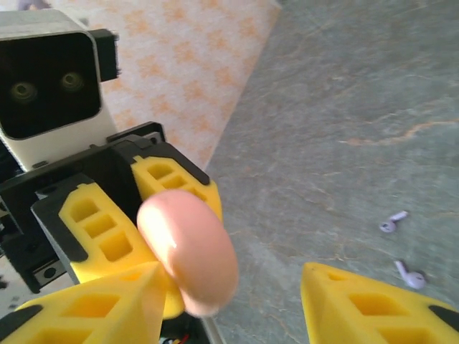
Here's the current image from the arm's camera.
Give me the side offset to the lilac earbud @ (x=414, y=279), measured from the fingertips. 185 mm to the right
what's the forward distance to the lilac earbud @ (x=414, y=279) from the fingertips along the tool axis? 136 mm
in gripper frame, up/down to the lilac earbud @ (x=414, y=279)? 151 mm down
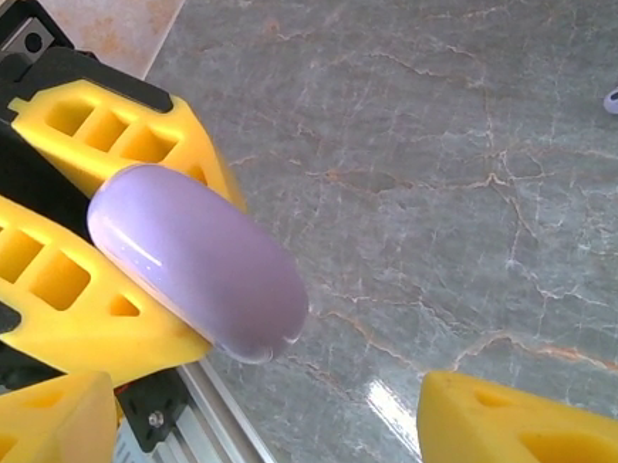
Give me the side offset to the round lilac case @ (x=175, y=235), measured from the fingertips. 16 mm to the left
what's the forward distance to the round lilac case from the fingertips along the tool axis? 18 mm
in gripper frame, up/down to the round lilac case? 21 mm up
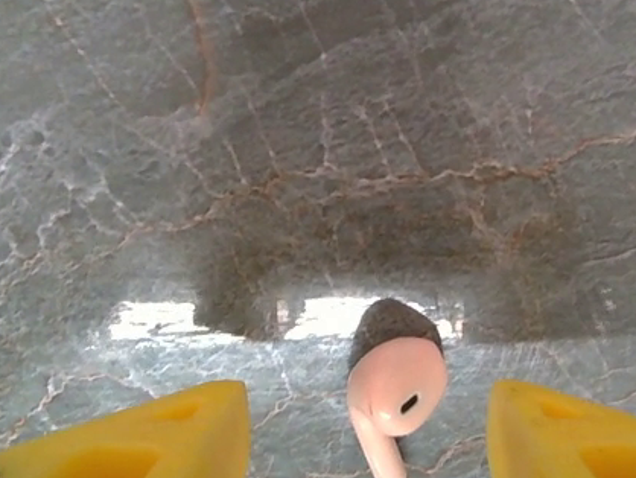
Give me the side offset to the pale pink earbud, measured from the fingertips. 5 mm to the right
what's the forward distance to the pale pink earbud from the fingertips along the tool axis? 7 mm
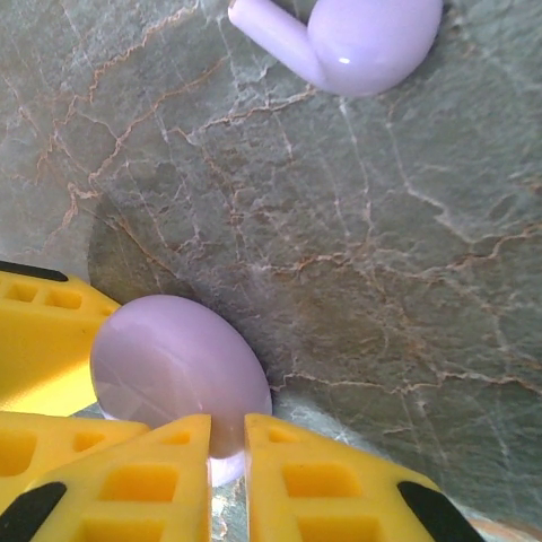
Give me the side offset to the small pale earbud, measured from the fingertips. 16 mm to the right
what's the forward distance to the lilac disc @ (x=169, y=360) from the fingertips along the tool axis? 6 mm
